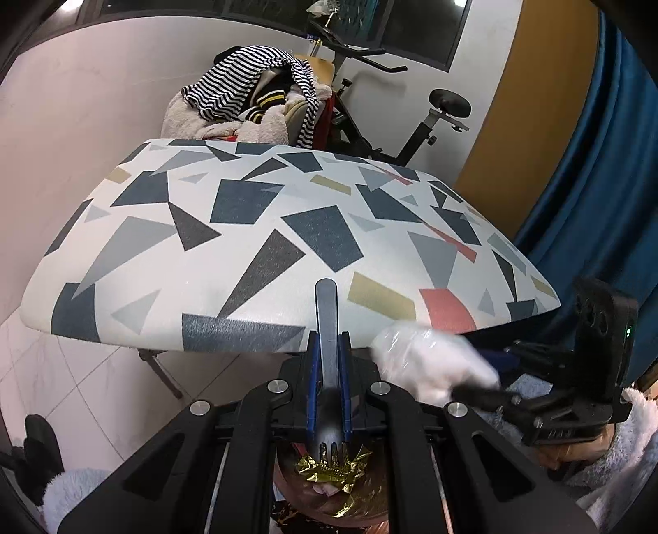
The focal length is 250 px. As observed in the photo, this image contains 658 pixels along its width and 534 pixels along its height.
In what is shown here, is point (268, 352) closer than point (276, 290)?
Yes

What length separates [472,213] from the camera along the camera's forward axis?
617mm

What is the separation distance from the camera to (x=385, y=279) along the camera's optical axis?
31.6 cm

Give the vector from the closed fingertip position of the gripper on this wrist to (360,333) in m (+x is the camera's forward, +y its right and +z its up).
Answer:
(0.121, 0.034, -0.027)

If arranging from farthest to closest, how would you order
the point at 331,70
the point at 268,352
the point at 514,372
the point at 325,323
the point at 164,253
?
the point at 331,70 > the point at 164,253 > the point at 268,352 > the point at 514,372 > the point at 325,323

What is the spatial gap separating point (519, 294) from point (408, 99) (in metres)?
1.271

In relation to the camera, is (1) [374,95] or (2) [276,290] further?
(1) [374,95]

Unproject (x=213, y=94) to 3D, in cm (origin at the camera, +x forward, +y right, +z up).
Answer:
(71.4, -43.2, 68.1)

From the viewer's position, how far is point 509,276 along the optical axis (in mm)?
414

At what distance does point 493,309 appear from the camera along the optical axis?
329mm

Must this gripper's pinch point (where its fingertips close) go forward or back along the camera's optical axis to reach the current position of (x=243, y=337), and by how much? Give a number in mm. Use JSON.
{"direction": "forward", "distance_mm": 86}

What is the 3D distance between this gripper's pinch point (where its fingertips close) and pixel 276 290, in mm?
143

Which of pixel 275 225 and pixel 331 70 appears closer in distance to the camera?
pixel 275 225

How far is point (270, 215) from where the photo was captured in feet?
1.184

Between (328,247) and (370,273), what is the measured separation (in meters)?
0.066

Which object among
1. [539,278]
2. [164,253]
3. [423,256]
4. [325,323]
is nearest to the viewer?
[325,323]

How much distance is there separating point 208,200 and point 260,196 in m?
0.087

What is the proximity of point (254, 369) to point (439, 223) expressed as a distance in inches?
24.29

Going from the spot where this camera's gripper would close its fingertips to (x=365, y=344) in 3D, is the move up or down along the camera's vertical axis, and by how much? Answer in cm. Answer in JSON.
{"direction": "down", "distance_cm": 3.7}

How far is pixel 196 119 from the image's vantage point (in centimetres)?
73.9

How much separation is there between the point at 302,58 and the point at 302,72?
23.1cm

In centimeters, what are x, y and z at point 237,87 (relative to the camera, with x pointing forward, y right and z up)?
(70.5, -33.2, 68.5)

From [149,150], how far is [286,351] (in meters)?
0.594

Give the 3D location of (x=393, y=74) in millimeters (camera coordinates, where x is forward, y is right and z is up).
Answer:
(1084, 380, 1141)

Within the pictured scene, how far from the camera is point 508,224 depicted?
72.2 cm

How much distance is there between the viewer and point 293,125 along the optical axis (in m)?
0.724

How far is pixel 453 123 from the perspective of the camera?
2.903ft
